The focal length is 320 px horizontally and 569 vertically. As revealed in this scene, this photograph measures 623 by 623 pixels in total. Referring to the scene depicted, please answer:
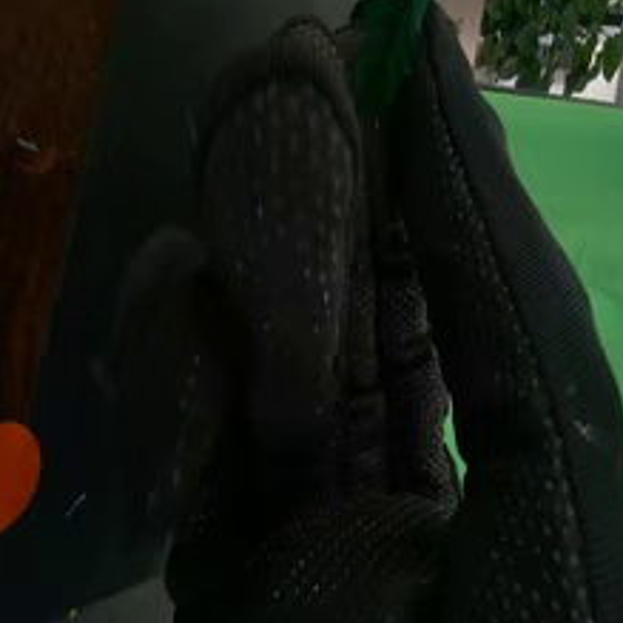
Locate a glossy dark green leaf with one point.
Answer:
(388, 55)

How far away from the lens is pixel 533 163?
1.19 meters

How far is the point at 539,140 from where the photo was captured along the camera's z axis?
1.19 meters

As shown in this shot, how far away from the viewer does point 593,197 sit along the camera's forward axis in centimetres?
108.0

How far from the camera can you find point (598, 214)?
1066 millimetres

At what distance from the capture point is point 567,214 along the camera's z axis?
110.8 centimetres

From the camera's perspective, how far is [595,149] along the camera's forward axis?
43.10 inches
